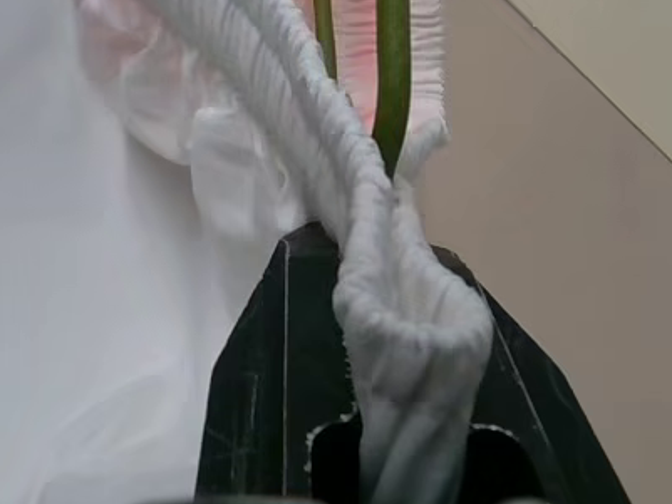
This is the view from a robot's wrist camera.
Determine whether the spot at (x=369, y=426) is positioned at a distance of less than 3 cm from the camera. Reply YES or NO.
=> NO
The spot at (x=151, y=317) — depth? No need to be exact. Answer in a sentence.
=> The spot at (x=151, y=317) sits about 20 cm away.
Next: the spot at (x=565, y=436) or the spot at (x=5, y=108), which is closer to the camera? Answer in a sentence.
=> It's the spot at (x=565, y=436).
